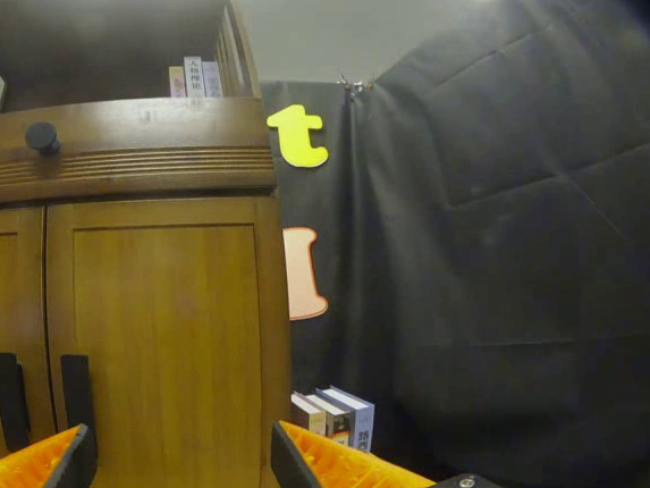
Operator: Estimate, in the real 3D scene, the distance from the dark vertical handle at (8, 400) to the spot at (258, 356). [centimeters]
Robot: 28 centimeters.
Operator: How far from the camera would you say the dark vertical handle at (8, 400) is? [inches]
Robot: 9 inches.
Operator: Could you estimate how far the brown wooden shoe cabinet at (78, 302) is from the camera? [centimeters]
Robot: 32 centimeters.
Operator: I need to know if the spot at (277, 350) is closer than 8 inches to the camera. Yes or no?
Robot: No.
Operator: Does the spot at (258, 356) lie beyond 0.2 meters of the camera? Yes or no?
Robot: Yes.
